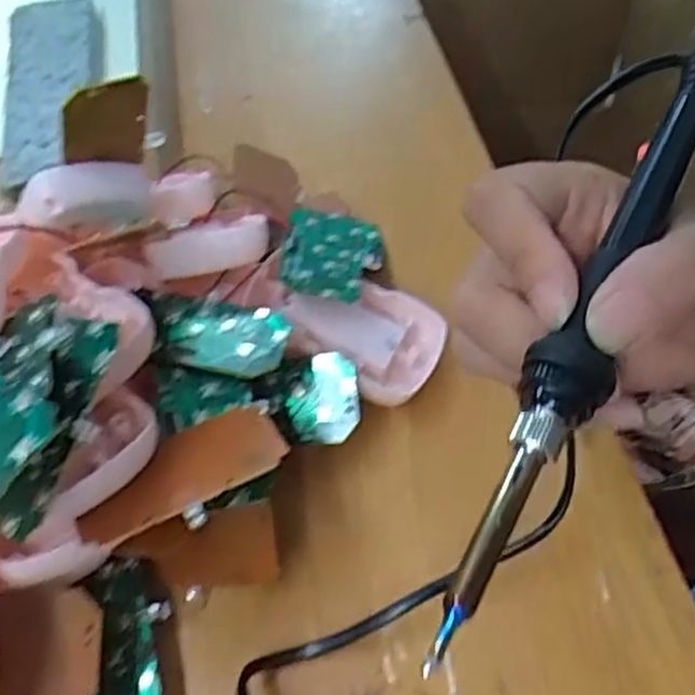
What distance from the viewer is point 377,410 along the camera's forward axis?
356mm

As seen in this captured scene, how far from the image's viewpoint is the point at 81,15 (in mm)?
457

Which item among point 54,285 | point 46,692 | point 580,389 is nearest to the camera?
point 580,389

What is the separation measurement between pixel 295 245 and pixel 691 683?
0.779 feet

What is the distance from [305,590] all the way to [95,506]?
0.099 meters

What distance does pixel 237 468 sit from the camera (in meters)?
0.276

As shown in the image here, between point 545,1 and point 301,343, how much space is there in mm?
808

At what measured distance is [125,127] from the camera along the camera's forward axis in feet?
1.056

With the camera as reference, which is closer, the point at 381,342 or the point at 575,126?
the point at 575,126

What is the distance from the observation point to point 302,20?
0.574 m

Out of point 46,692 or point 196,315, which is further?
point 196,315

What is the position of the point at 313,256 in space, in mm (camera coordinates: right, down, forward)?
(-16, -42, 368)

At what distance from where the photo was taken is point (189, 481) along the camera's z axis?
275 millimetres

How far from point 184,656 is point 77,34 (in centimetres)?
33.7

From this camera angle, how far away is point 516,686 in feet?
0.980

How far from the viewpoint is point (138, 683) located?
0.961ft

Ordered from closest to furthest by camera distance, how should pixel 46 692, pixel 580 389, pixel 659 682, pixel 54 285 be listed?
pixel 580 389, pixel 46 692, pixel 659 682, pixel 54 285

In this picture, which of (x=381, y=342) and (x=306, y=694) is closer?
(x=306, y=694)

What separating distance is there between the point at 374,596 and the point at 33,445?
16.3 centimetres

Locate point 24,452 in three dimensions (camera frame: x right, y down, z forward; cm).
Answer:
(-8.8, 2.9, 21.8)

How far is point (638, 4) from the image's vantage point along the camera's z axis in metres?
1.004

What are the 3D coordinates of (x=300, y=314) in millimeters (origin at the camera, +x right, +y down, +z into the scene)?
(-21, -15, 360)

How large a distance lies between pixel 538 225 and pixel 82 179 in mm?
192
